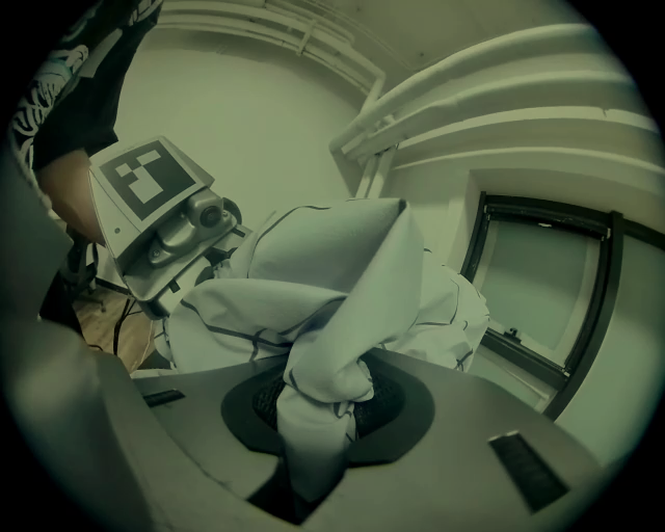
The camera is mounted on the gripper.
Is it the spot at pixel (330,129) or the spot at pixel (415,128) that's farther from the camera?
the spot at pixel (330,129)
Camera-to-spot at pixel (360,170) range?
149.2 centimeters
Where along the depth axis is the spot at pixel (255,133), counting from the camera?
101.2 centimeters
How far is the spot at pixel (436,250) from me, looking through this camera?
79.6 centimeters
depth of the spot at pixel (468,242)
80.2 centimeters
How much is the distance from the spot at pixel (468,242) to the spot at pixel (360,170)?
122.9 centimeters
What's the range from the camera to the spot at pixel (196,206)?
8.3 centimeters
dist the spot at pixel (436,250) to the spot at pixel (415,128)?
77.1 centimeters
